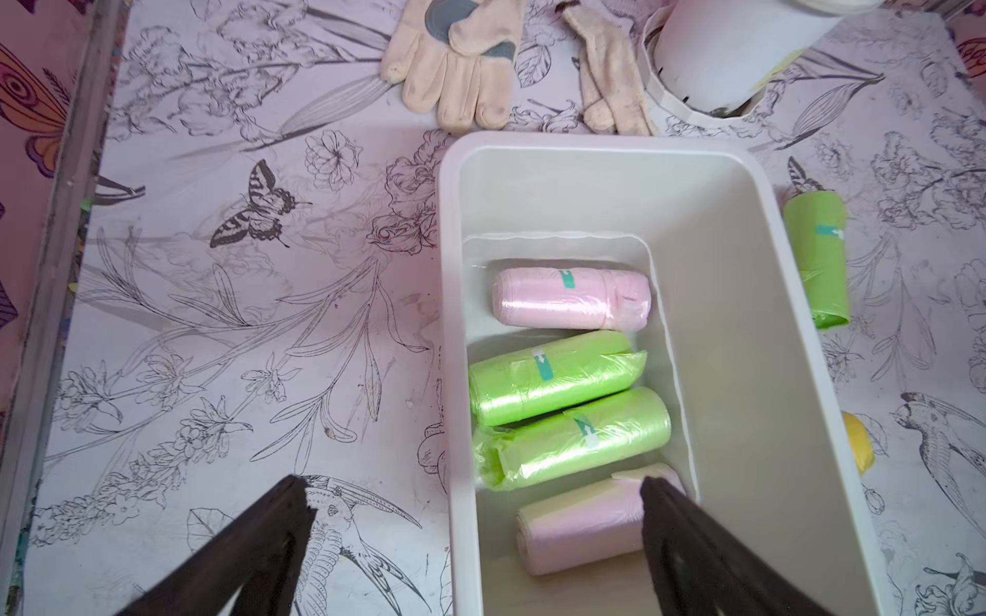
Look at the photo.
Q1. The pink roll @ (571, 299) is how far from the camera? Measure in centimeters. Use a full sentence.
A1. The camera sees the pink roll @ (571, 299) at a depth of 28.8cm.

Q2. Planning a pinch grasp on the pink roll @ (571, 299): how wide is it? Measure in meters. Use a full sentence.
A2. The breadth of the pink roll @ (571, 299) is about 0.050m.

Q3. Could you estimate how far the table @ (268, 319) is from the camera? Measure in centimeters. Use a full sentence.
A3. The table @ (268, 319) sits 29.7cm from the camera.

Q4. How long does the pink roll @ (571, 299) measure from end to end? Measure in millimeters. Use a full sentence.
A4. The span of the pink roll @ (571, 299) along its longest direction is 137mm.

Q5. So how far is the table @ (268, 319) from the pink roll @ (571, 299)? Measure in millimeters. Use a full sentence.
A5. The distance of the table @ (268, 319) from the pink roll @ (571, 299) is about 258mm.

